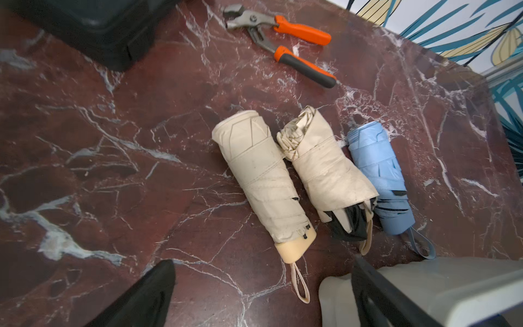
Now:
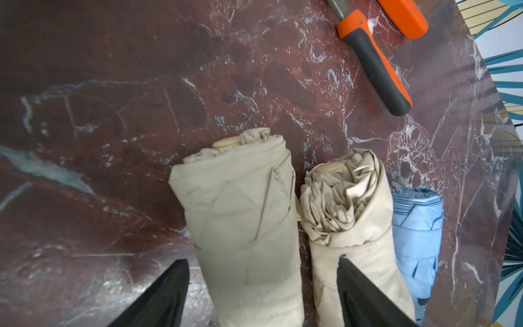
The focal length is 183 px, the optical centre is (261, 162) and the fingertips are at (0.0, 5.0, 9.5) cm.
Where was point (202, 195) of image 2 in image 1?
[224, 131]
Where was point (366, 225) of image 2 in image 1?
[311, 136]
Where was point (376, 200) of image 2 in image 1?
[314, 124]
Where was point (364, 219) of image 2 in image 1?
[308, 133]
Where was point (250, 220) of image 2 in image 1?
[247, 138]
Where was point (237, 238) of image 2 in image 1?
[244, 147]
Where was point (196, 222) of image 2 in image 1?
[226, 146]
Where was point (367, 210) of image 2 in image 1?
[308, 129]
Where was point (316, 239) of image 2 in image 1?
[293, 157]
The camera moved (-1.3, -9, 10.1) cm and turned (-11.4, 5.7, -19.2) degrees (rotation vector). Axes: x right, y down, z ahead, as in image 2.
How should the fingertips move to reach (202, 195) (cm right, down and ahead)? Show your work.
Match in image 1: (224, 131)
Lens distortion: small
With the camera's turn undone = (224, 131) rotated by (11.4, -5.7, 19.2) degrees = (222, 76)
Shift in y = 76 - 195 = -119 px
Pixels from centre = 76 - 162 = -86 px
Depth = (focal length * move down - pixels from centre * move ahead) / shift = (183 * (-9) - (-86) * 10.1) / (-119) = (-1647 - (-868.6)) / (-119) = -778.4 / (-119) = 6.5 cm
Right of the camera = (x - centre x) * depth / focal length = (202 - 261) * 6.5 / 183 = -2.1 cm
Down from the camera = (y - centre y) * depth / focal length = (195 - 162) * 6.5 / 183 = 1.2 cm
Offset = (right, down, depth) - fingertips = (-2.1, 1.2, 6.5) - (0.0, 5.0, 9.5) = (-2.1, -3.8, -3.0) cm
Would the fingertips close on that exact spot? no
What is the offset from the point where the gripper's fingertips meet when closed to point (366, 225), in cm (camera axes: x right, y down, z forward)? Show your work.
Match in image 1: (311, 136)
Lens distortion: small
With the camera's turn undone = (311, 136) rotated by (11.4, -5.7, 19.2) degrees = (306, 115)
Shift in y = 115 - 225 = -110 px
Pixels from centre = 115 - 162 = -47 px
Depth = (focal length * move down - pixels from centre * move ahead) / shift = (183 * (-9) - (-47) * 10.1) / (-110) = (-1647 - (-474.7)) / (-110) = -1172.3 / (-110) = 10.7 cm
Right of the camera ≈ 6.2 cm
Down from the camera ≈ 3.4 cm
Offset = (right, down, depth) - fingertips = (6.2, 3.4, 10.7) - (0.0, 5.0, 9.5) = (6.2, -1.6, 1.2) cm
Would the fingertips close on that exact spot? no
